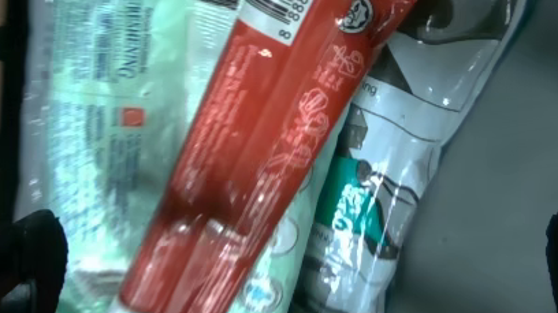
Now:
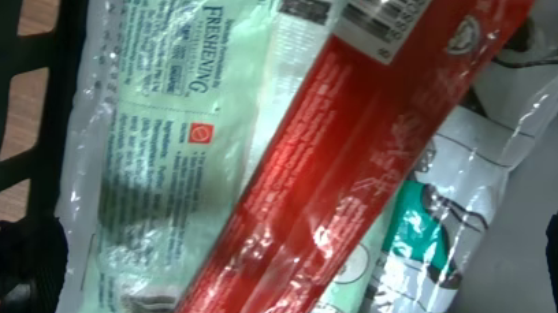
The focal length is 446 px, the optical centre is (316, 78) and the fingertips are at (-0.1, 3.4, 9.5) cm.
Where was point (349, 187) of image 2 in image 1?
[264, 163]
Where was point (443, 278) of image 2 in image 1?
[380, 249]
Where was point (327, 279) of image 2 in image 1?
[254, 250]
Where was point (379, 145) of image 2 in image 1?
[289, 122]
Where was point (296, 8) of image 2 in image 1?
out of view
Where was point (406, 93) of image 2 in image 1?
[309, 72]
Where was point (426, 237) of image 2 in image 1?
[362, 211]
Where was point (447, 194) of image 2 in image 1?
[380, 170]
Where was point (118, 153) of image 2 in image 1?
[56, 137]
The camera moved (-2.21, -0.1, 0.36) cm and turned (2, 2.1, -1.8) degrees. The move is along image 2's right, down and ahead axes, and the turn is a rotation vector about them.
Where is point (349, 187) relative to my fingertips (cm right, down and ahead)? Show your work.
Same point in image 1: (264, 163)
Lens distortion: small
With the camera's turn undone = (264, 163) rotated by (-2, -2.1, 1.8) degrees = (244, 178)
Parallax in x = 244 - 349 = -105 px
Pixels from centre = 244 - 316 = -72 px
Depth = (focal length · move right - pixels from centre · move ahead) / parallax = (446 · (-2.21) - (-72) · 0.36) / (-105) = (-985.66 - (-25.92)) / (-105) = -959.74 / (-105) = 9.1 cm
Right of the camera = (x - centre x) · depth / focal length = (349 - 316) · 9.1 / 446 = 0.7 cm
Down from the camera = (y - centre y) · depth / focal length = (187 - 78) · 9.1 / 446 = 2.2 cm
From the fingertips = (right, down, depth) - fingertips = (0.7, 2.2, 9.1) - (-0.1, 3.4, 9.5) = (0.8, -1.2, -0.4) cm
Would closing now pinch that exact spot? maybe
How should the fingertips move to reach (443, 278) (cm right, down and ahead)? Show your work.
Same point in image 1: (380, 249)
Lens distortion: small
With the camera's turn undone = (380, 249) rotated by (-2, -2.1, 1.8) degrees = (358, 268)
Parallax in x = 358 - 443 = -85 px
Pixels from centre = 358 - 316 = 42 px
Depth = (focal length · move right - pixels from centre · move ahead) / parallax = (446 · (-2.21) - 42 · 0.36) / (-85) = (-985.66 - 15.12) / (-85) = -1000.78 / (-85) = 11.8 cm
Right of the camera = (x - centre x) · depth / focal length = (443 - 316) · 11.8 / 446 = 3.4 cm
Down from the camera = (y - centre y) · depth / focal length = (278 - 78) · 11.8 / 446 = 5.3 cm
From the fingertips = (right, down, depth) - fingertips = (3.4, 5.3, 11.8) - (-0.1, 3.4, 9.5) = (3.5, 1.9, 2.3) cm
Would closing now pinch that exact spot? no
